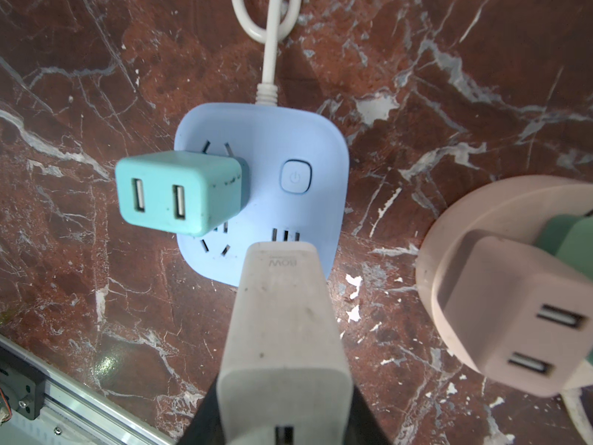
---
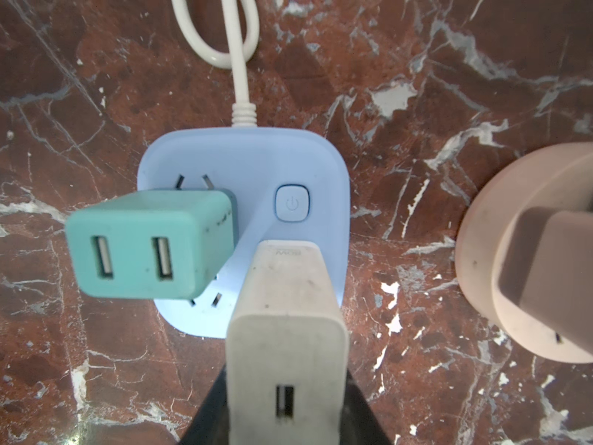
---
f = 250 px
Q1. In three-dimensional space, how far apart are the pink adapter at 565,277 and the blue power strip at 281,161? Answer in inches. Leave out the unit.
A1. 4.4

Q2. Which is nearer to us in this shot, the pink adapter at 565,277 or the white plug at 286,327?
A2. white plug

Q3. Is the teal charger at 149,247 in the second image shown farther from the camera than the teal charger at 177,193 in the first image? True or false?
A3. False.

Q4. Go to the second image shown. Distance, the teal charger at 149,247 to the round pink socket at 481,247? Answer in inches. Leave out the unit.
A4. 5.8

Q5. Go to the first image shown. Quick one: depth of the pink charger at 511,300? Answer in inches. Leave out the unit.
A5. 3.4

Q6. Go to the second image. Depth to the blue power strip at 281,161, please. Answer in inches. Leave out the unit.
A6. 4.3

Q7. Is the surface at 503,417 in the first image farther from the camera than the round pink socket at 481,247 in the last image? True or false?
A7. True.

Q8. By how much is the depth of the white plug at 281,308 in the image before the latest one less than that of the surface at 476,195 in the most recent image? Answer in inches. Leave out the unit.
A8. 2.7

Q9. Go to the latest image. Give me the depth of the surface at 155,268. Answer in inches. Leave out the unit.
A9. 2.7

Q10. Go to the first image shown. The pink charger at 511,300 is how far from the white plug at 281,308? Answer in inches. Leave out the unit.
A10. 2.9

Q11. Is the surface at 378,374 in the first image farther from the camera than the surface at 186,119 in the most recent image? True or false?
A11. True.

